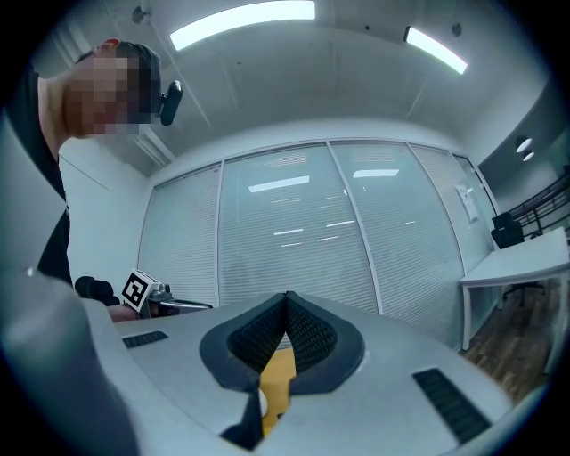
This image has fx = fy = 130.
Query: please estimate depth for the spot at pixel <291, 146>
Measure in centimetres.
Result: roughly 123.5 cm
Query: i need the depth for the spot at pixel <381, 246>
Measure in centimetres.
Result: roughly 85.9 cm
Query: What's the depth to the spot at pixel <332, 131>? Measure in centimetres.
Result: roughly 129.1 cm
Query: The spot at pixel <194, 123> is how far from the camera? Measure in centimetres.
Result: roughly 152.3 cm
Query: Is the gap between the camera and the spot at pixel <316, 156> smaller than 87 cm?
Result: no
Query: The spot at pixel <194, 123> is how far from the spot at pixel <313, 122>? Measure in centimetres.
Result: roughly 176.4 cm
